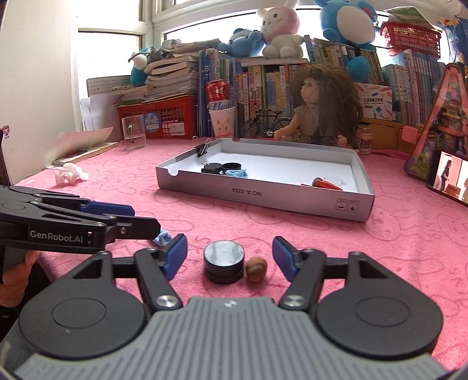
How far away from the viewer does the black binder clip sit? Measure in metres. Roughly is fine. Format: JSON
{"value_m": 0.42}
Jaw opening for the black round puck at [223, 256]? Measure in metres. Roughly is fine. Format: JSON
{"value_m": 0.03}
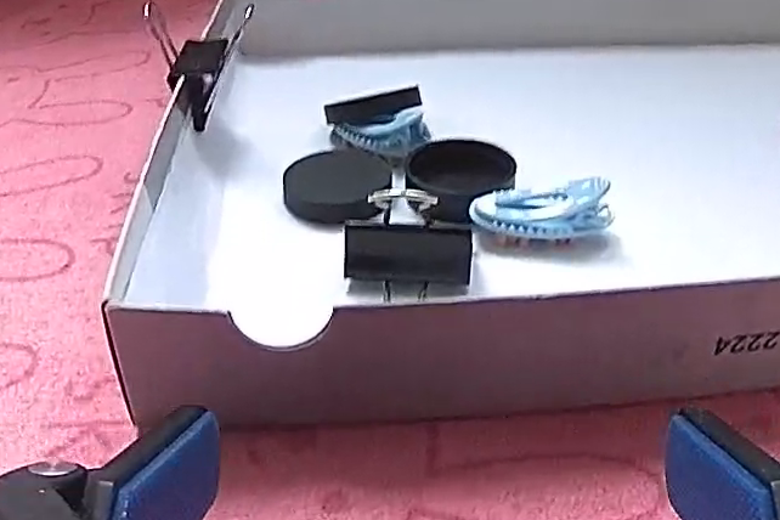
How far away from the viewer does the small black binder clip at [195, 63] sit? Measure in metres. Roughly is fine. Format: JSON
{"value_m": 0.28}
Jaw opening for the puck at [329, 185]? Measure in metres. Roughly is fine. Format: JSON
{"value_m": 0.03}
